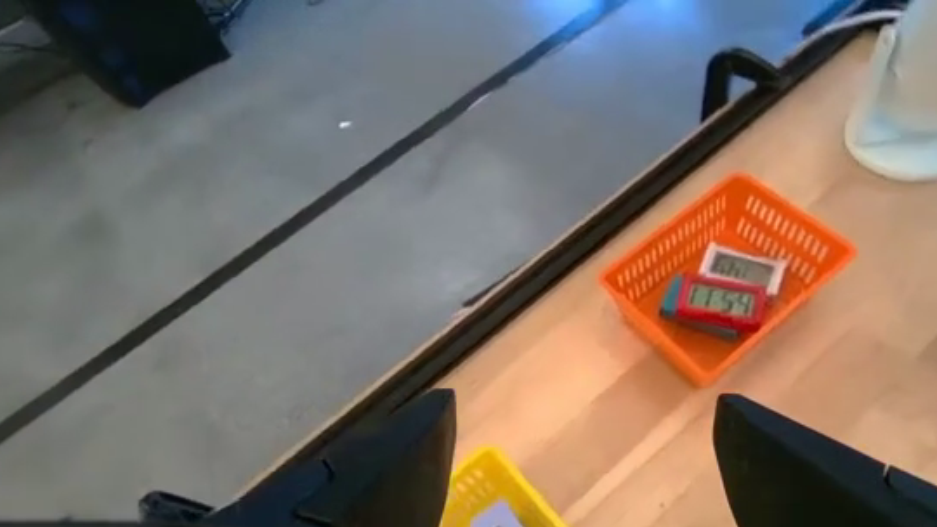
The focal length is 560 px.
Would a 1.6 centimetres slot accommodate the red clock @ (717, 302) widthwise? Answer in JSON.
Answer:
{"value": false}
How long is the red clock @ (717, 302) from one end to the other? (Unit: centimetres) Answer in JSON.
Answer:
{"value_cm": 6.3}
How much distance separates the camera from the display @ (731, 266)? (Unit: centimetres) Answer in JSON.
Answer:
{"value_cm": 45.4}
